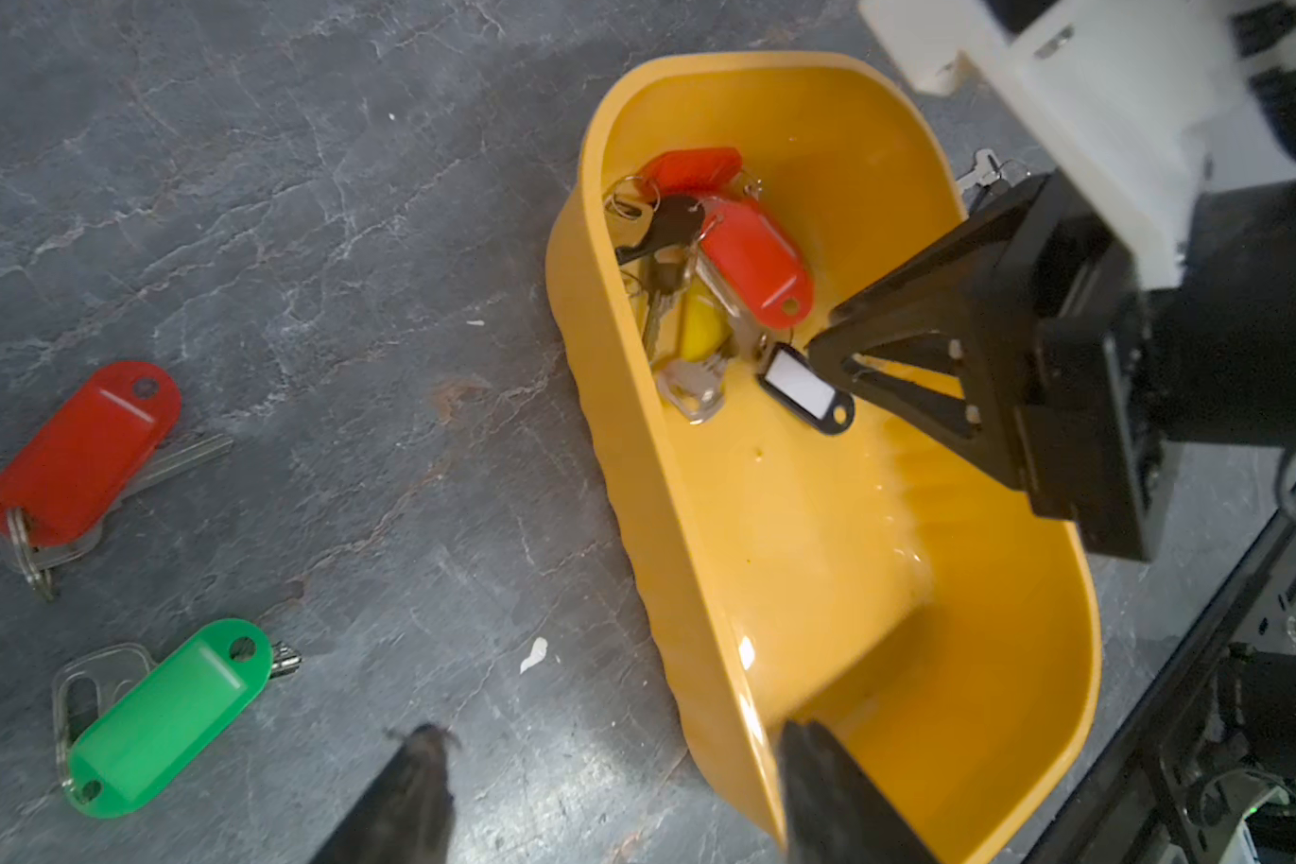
(1) How wide must the gripper open to fit around the green-tagged key at (202, 685)?
[A] 2 centimetres [B] 4 centimetres
Solution: A
(2) At what distance from the camera does the green-tagged key at (202, 685) appear?
[A] 32 centimetres [B] 16 centimetres
Solution: B
